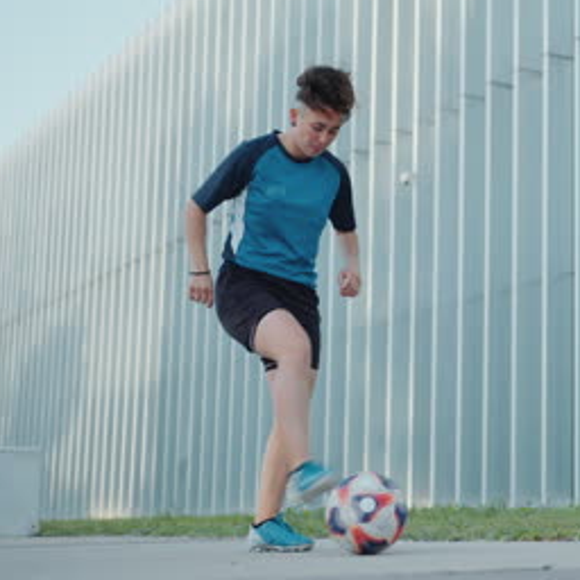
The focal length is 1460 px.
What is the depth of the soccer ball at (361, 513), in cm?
516.8
